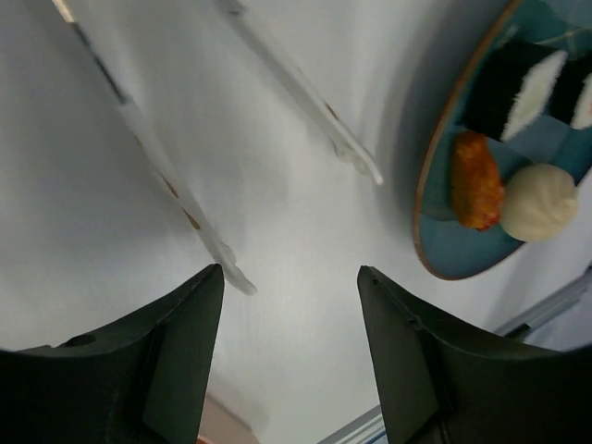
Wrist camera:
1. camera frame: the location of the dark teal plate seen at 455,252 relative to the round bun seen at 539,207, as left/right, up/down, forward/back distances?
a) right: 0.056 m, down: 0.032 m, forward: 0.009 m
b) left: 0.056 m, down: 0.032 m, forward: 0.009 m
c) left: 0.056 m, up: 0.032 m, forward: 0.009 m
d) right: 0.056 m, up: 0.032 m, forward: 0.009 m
b
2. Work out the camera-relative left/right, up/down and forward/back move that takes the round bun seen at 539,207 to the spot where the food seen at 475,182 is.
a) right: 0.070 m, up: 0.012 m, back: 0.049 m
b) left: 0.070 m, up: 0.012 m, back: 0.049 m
b
